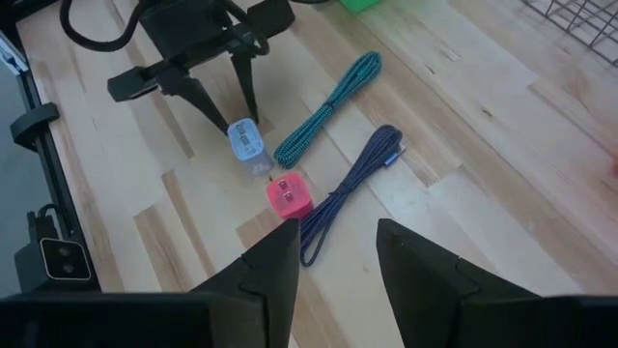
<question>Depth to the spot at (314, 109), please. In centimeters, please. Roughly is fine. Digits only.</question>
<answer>35</answer>
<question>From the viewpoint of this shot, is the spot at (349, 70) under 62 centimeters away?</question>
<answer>Yes</answer>
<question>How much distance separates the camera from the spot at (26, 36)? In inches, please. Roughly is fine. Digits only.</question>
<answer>18</answer>
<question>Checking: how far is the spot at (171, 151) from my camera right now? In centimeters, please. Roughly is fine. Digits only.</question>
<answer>35</answer>
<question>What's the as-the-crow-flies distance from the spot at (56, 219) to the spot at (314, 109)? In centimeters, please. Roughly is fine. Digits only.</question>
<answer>31</answer>
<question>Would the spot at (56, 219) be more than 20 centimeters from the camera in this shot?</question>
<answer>Yes</answer>
